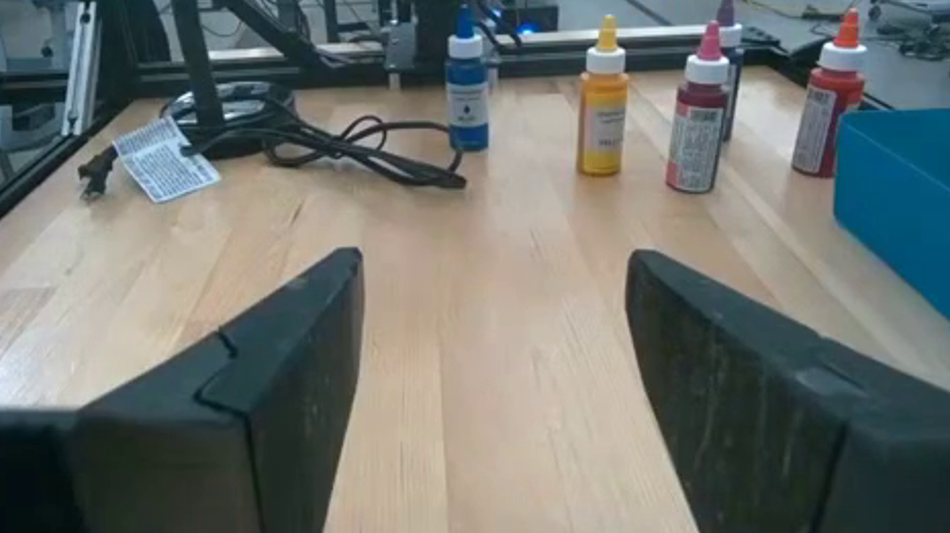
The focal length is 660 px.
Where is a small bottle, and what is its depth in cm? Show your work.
Pixel: (836, 84)
Edge pixels: (807, 174), (857, 23)
Apparent size = √((857 - 807)² + (174 - 23)²) = 159 px
True size ≈ 11.0 cm
Distance from the camera = focal length × true size / apparent size = 660 × 11.0 / 159 = 45.7 cm
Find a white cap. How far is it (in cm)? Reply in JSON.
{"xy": [705, 72], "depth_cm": 44.0}
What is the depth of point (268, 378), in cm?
6.5
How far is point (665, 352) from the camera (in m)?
0.09
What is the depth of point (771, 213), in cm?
44.8
